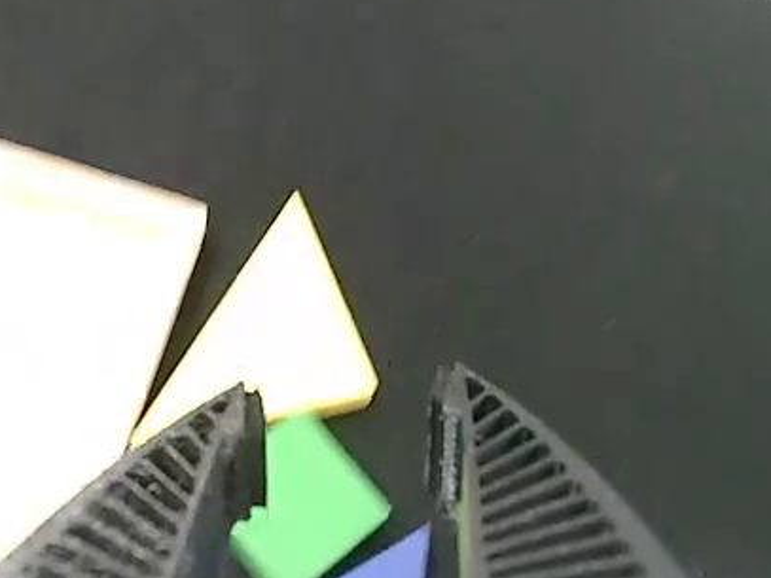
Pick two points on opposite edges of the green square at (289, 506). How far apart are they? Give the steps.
Real size ≈ 3.9 cm
Endpoints: (235, 554), (349, 455)
Apparent size = sqrt((349 - 235)^2 + (554 - 455)^2) = 151 px
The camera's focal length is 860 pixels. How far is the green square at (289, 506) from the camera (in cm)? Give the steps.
Depth = focal length * real size / apparent size = 860 * 3.9 / 151 = 22.2 cm
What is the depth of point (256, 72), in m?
0.304
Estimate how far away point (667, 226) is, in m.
0.310
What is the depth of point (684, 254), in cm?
30.4
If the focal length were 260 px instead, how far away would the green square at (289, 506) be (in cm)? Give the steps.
Depth = focal length * real size / apparent size = 260 * 3.9 / 151 = 6.7 cm
